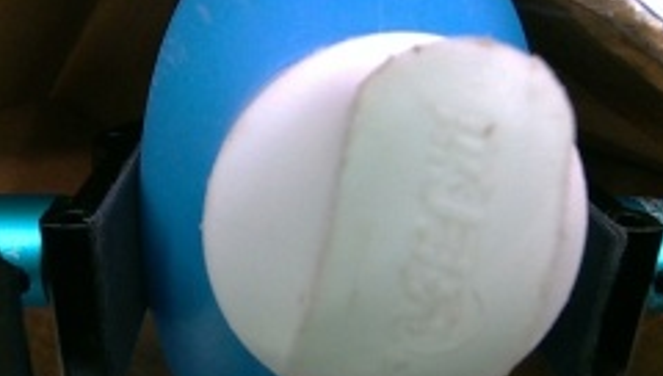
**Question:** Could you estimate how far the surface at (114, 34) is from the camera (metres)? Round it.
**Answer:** Looking through the camera, the surface at (114, 34) is about 0.22 metres away.

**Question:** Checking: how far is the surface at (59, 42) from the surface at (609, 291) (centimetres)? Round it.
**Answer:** A string stretched from the surface at (59, 42) to the surface at (609, 291) would measure 19 centimetres.

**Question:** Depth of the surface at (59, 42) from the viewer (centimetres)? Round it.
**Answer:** The camera is separated from the surface at (59, 42) by 20 centimetres.

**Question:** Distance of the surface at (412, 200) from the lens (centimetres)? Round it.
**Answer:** The camera sees the surface at (412, 200) at a depth of 6 centimetres.

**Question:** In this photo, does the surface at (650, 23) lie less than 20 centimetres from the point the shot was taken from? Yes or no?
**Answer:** Yes.

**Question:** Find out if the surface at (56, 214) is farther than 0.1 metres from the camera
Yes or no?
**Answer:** No.

